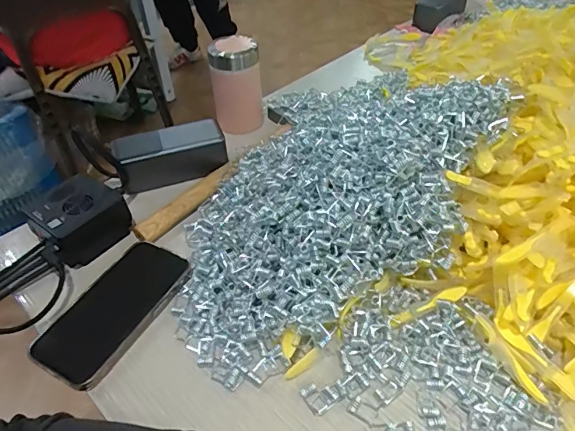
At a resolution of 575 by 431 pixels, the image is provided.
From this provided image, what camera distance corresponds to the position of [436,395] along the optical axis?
0.351m

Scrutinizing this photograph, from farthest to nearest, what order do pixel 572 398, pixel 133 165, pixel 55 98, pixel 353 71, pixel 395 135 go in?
1. pixel 55 98
2. pixel 353 71
3. pixel 133 165
4. pixel 395 135
5. pixel 572 398

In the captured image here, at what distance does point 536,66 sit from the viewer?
51.2 cm

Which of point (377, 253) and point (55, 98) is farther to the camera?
point (55, 98)

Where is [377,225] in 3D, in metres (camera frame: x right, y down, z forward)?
(0.082, 0.009, 0.405)

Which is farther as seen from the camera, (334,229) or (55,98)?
(55,98)

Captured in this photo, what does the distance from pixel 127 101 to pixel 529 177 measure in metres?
1.888

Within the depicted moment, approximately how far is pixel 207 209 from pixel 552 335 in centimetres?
35.6

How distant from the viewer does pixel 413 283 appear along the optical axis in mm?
416

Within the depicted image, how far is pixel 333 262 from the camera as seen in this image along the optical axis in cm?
39.0

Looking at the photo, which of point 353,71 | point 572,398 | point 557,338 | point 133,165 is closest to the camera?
point 572,398

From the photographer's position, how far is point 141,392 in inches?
14.25

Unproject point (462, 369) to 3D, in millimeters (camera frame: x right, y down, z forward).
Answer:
(142, 126, 362)

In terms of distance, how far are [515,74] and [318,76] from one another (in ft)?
1.126

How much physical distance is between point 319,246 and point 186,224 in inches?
6.85

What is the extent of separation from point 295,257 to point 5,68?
143.5cm

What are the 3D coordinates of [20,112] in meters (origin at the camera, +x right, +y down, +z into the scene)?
(-0.807, -0.313, 1.356)

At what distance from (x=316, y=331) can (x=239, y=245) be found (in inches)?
4.24

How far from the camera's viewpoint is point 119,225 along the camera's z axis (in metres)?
0.456

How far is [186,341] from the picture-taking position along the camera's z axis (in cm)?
38.9

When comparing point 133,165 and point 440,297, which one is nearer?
point 440,297

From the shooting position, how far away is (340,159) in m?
0.426

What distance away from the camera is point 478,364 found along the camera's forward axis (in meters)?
0.363
